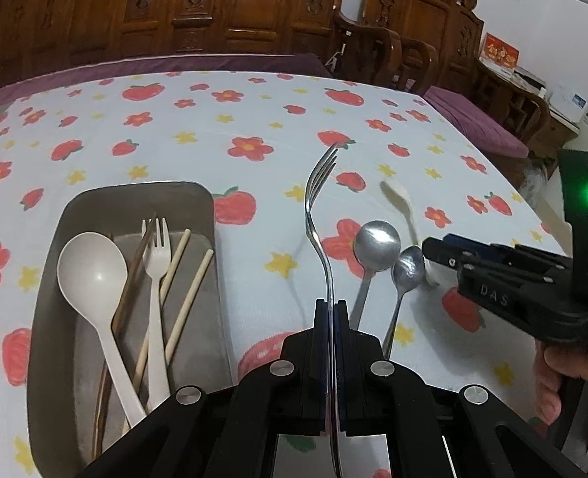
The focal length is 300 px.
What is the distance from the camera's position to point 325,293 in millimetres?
235

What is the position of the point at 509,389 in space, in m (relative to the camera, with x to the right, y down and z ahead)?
(0.182, 0.134, 0.186)

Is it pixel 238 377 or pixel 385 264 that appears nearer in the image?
pixel 238 377

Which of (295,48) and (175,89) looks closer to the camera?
(175,89)

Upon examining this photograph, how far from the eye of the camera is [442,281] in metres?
0.259

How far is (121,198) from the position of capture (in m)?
0.207

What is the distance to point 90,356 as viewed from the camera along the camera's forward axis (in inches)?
6.42

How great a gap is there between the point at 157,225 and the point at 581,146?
191.7 centimetres

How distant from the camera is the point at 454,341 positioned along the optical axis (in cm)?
21.7

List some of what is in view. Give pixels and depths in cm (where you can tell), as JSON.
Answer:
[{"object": "steel tray", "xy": [88, 205], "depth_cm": 19.5}, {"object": "white fork", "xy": [157, 264], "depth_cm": 21.8}, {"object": "metal fork", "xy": [310, 213]}, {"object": "white spoon", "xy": [93, 278], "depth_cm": 17.8}]

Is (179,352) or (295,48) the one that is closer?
(179,352)

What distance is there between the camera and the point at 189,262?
0.230 m

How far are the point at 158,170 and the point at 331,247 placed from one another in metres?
0.205

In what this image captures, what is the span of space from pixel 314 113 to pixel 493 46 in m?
1.502

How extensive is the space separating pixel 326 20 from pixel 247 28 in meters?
0.330

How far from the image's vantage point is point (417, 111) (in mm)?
570

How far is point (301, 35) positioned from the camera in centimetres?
102.7

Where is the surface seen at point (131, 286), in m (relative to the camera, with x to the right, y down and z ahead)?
(-0.119, 0.034, 0.193)
